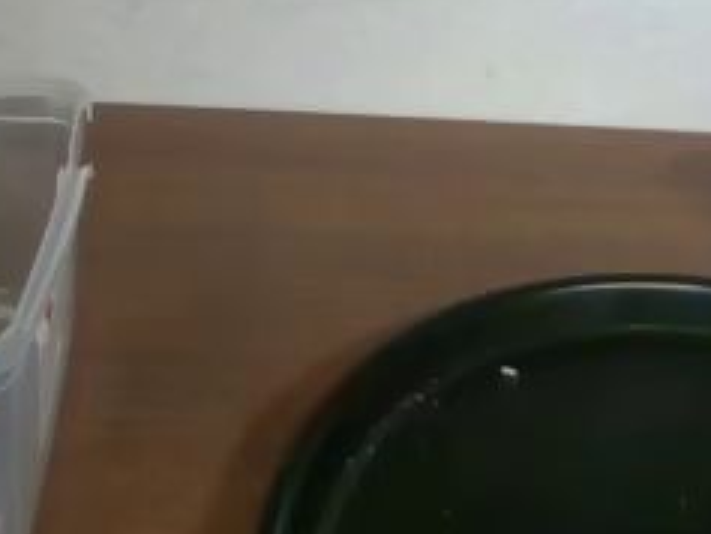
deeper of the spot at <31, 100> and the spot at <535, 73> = spot at <535, 73>
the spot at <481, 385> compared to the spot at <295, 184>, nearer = spot at <481, 385>
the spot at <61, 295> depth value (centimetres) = 30.9
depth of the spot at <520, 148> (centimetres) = 60.2
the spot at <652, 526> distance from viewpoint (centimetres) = 33.9
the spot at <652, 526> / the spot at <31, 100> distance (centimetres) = 27.3
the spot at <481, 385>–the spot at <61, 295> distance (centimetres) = 17.1
